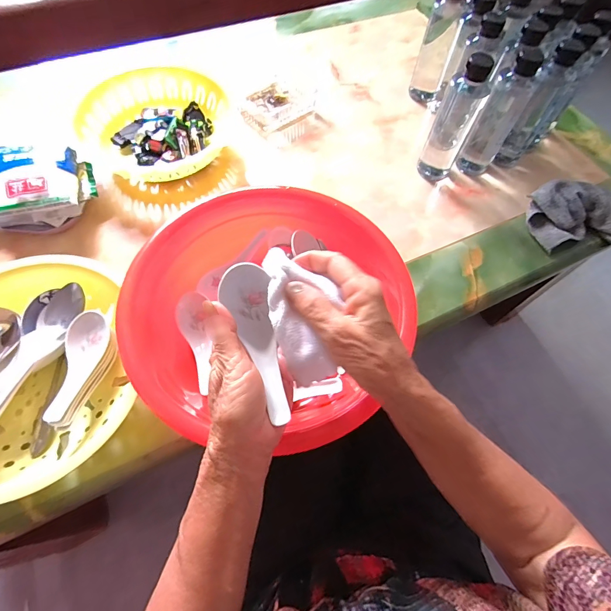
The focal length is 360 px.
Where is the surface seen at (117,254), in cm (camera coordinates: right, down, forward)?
(-26.1, -7.0, 49.3)

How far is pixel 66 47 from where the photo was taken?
886mm

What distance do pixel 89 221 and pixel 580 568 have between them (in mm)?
656

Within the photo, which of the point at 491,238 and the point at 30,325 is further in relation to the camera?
the point at 491,238

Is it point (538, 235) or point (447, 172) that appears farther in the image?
point (447, 172)

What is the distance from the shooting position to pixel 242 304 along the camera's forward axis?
0.954 feet

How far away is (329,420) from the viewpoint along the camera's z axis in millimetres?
332

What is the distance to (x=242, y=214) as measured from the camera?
17.57 inches

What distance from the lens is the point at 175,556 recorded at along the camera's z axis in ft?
0.81

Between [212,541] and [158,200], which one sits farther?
[158,200]

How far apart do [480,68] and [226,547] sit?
1.891ft

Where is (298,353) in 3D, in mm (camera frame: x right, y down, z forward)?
(-5, 37, 274)

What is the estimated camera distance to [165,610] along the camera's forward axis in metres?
0.24

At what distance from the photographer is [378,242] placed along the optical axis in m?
0.42

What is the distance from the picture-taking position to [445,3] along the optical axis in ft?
1.82

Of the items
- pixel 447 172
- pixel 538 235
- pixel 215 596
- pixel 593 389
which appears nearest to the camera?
pixel 215 596

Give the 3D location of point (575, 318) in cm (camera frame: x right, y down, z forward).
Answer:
(78.0, 3.6, 102.7)

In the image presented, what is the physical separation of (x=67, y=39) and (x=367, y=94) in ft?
2.54

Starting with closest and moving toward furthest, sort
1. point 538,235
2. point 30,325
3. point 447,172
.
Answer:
point 30,325 → point 538,235 → point 447,172

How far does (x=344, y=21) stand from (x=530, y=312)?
37.75 inches

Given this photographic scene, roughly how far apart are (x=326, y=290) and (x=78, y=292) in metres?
0.32

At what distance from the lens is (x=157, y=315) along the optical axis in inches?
15.61

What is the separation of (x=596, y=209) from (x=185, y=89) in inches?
26.96
